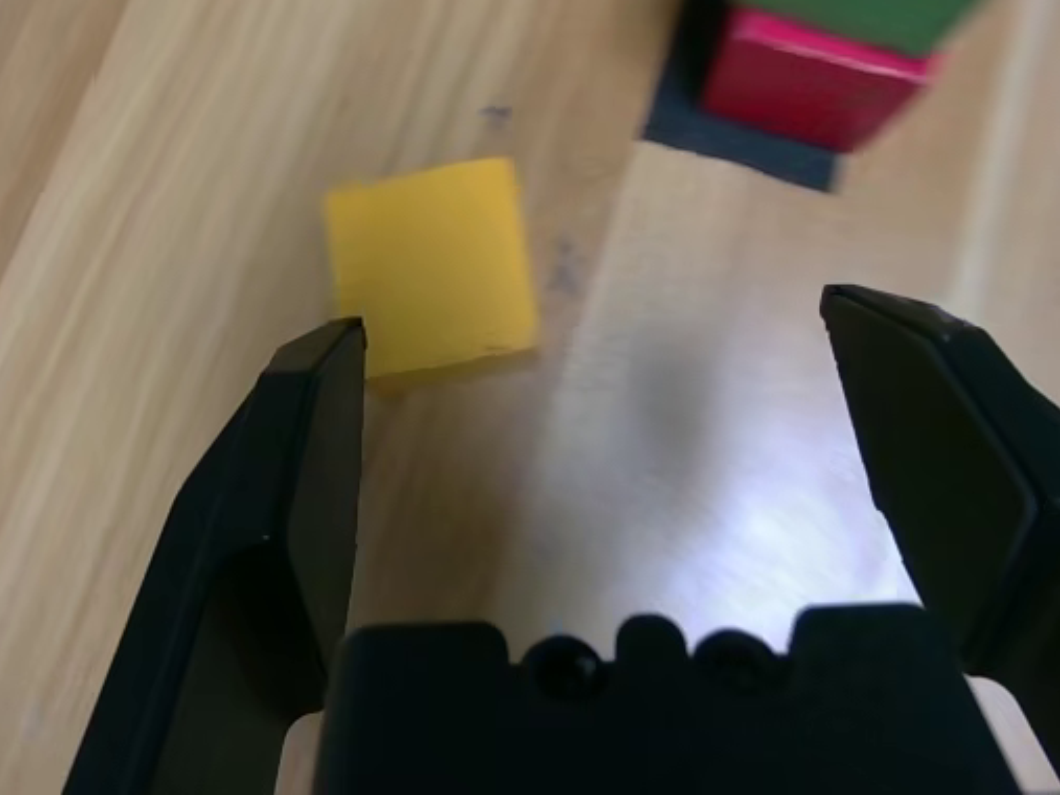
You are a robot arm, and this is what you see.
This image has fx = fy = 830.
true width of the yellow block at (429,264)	0.038m
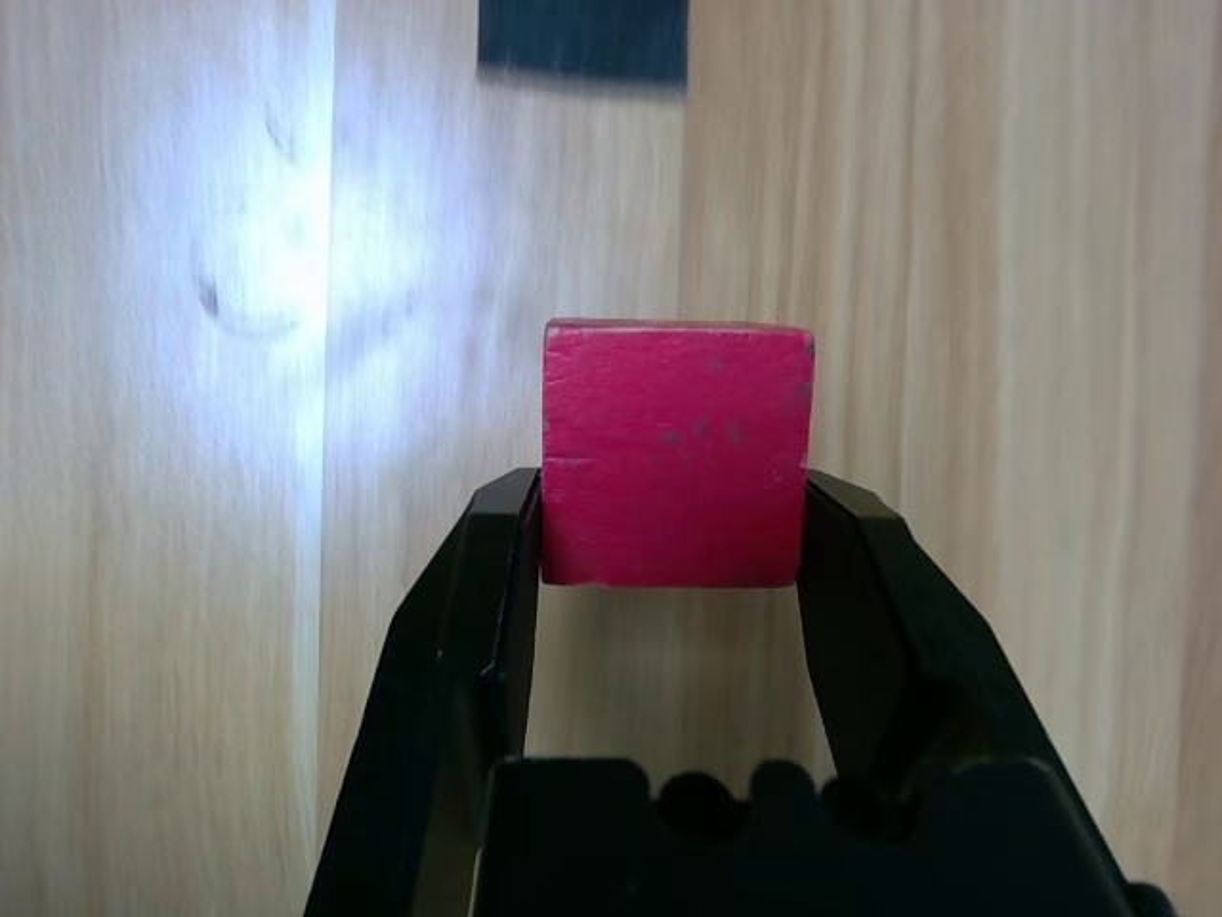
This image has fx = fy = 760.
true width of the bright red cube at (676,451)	0.040m
